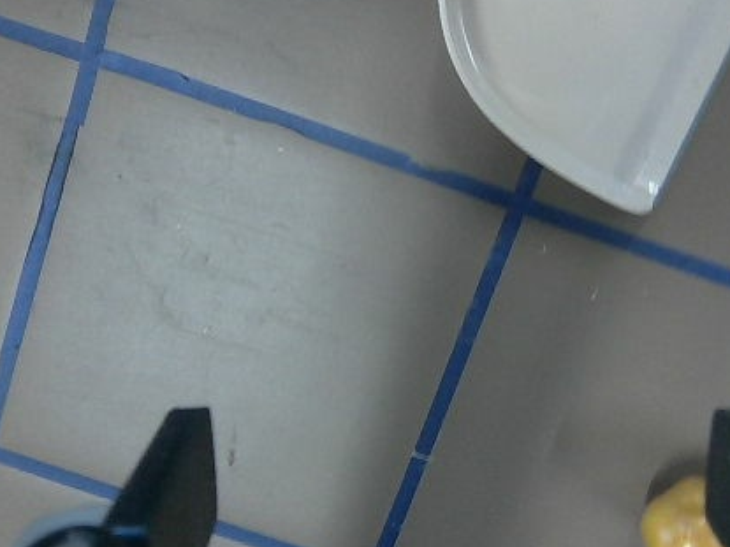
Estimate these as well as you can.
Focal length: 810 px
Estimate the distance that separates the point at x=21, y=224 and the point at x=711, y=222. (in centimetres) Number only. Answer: 37.1
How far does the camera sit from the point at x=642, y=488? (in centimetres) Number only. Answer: 45.8
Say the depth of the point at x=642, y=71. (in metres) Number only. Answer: 0.408
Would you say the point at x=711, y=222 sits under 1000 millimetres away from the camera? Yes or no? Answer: Yes
